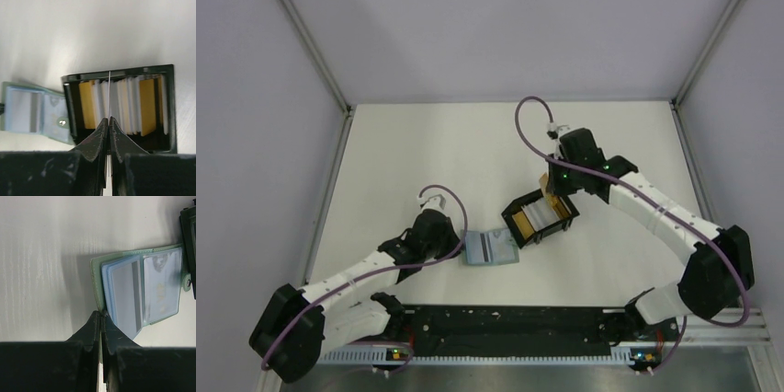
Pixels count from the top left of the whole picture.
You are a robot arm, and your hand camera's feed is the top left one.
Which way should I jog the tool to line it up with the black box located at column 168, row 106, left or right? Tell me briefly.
Right!

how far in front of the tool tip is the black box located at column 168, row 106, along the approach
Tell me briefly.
Still 5.0 cm.

